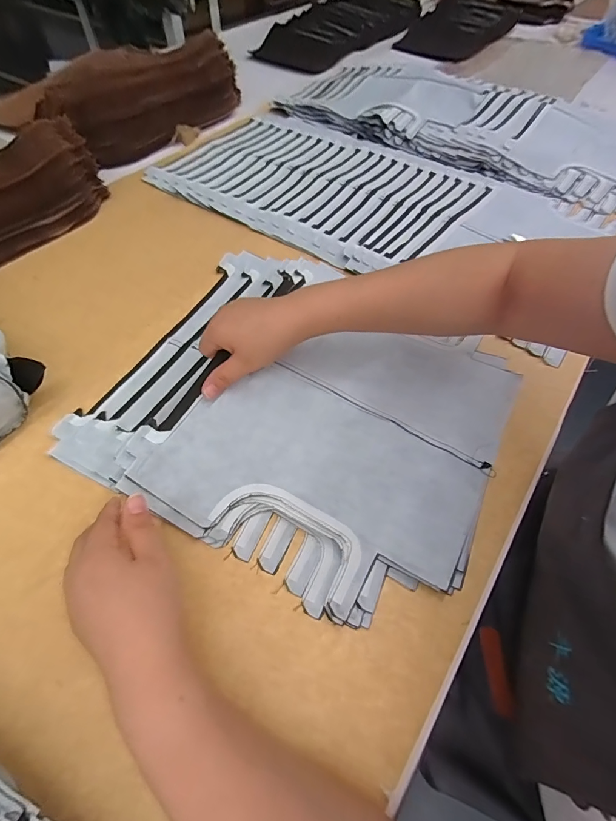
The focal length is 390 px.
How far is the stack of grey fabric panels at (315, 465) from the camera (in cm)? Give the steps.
Opposite edges: (124, 378), (462, 587)
Physical size ≈ 42.4 cm
Size in the image = √((462 - 124)² + (587 - 378)²) = 397 px
Depth = focal length × physical size / size in the image = 390 × 42.4 / 397 = 41.7 cm
